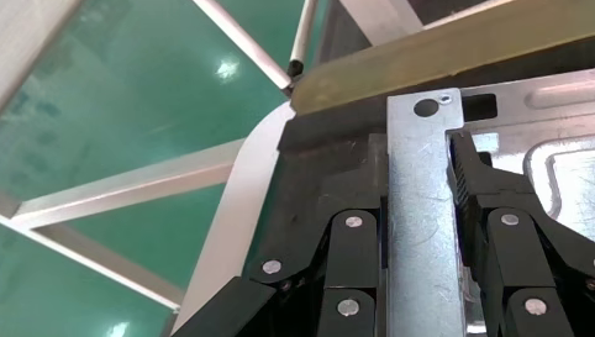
Q: Figure out the depth difference between pixel (69, 208) and the closer pixel (304, 183)
No need to be exact. Spell it out.
A: Four hundred twenty-nine millimetres
Q: Depth of pixel (517, 38) from the viewer? No need to be exact. Spell it out.
A: Two hundred sixteen millimetres
Q: Which has the larger distance to the camera, pixel (367, 247) or pixel (337, 126)?
A: Pixel (337, 126)
Q: Estimate how far from the lens pixel (507, 21) is. No need to be exact. Spell it out.
A: Two hundred twenty-five millimetres
Q: Range to pixel (552, 253)? No need to be exact. Spell it out.
A: One hundred five millimetres
Q: From pixel (552, 253), how far is pixel (367, 247)? No need to be exact. Spell it out.
A: Thirty-nine millimetres
Q: distance pixel (337, 126) and pixel (304, 183)
No need to be exact. Spell it out.
A: Thirty-five millimetres
